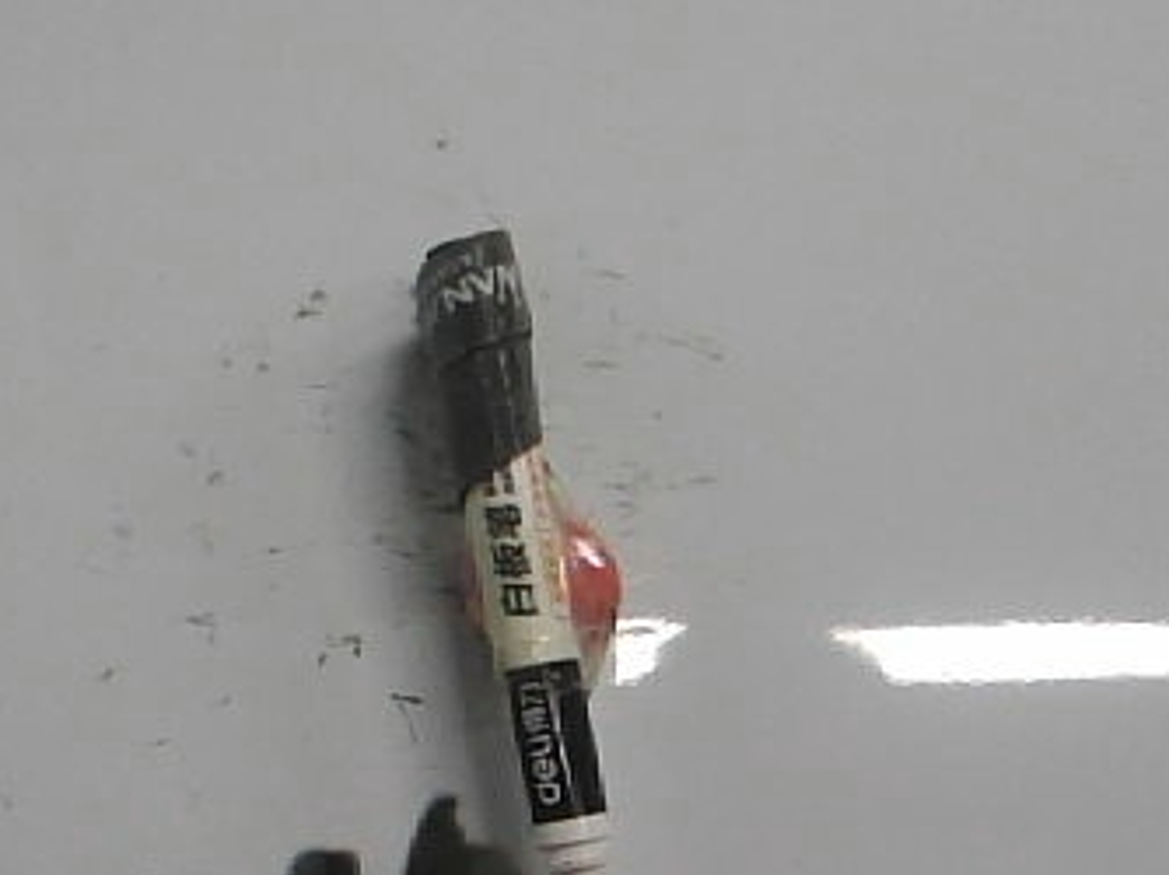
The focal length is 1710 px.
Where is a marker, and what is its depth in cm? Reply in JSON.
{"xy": [474, 323], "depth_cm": 30.9}
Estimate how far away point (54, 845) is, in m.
0.33
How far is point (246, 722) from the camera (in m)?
0.33
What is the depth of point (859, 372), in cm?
33.5
